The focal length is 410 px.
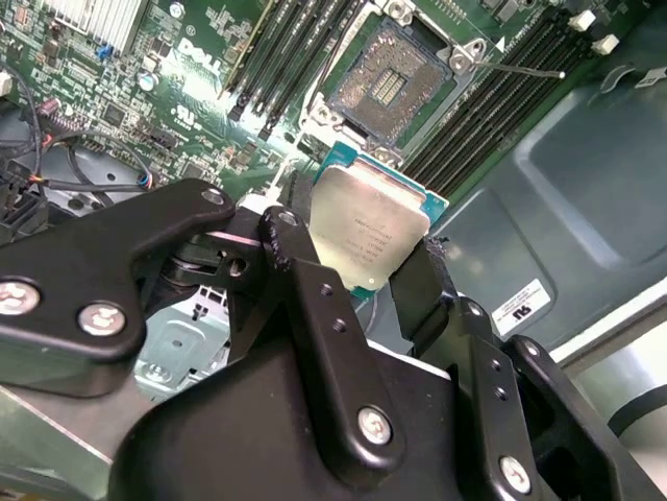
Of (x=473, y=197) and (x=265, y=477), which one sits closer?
(x=265, y=477)

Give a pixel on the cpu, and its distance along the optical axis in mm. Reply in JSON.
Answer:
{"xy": [367, 233], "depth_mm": 146}

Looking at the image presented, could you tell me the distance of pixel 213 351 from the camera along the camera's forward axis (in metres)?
0.27

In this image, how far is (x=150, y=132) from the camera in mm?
266

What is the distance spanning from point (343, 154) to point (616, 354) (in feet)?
1.03

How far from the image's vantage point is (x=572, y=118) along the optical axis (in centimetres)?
24.2

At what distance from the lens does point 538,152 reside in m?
0.25

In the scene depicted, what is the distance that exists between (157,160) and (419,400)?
0.25 meters

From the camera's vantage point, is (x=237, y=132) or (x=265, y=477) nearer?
(x=265, y=477)

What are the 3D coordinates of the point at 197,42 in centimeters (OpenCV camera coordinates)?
(-7.7, -11.8, 23.5)

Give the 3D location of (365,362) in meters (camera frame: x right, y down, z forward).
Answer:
(0.006, 0.020, 0.072)

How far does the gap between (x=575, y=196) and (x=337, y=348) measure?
0.624ft

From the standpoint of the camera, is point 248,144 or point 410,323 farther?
point 248,144

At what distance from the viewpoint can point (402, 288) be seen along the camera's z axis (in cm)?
14.8

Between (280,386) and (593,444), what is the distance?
7.0 cm

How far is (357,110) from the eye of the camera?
0.827 ft

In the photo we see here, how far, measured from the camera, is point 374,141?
0.26 metres

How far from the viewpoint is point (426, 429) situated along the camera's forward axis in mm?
76
